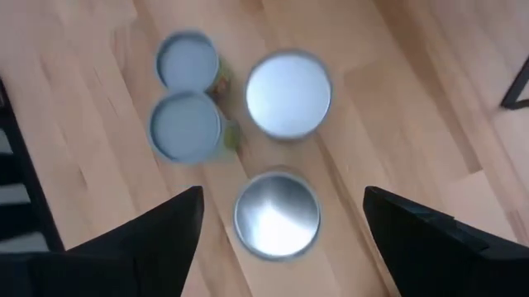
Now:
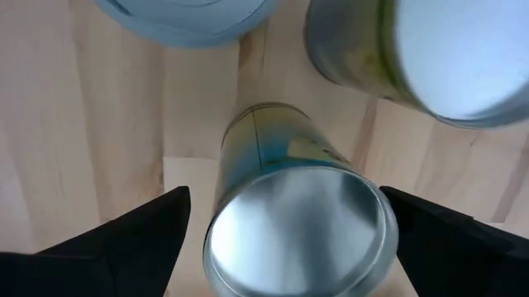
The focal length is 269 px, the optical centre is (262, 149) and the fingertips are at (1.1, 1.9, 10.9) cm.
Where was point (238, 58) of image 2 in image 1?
[238, 157]
